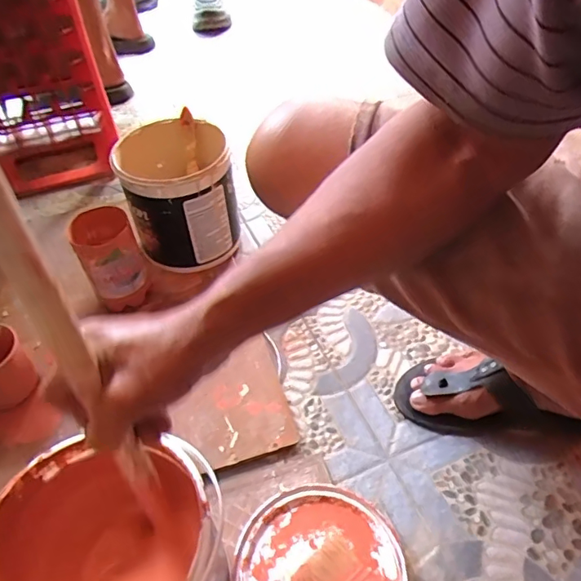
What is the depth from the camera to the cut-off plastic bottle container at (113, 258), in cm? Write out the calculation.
Opposite edges: (90, 208), (131, 309)
Physical size across the view ≈ 16.5 cm
Size in the image = √((131 - 90)² + (309 - 208)²) = 109 px
Focal length ≈ 500 px
Depth = focal length × physical size / size in the image = 500 × 16.5 / 109 = 75.7 cm
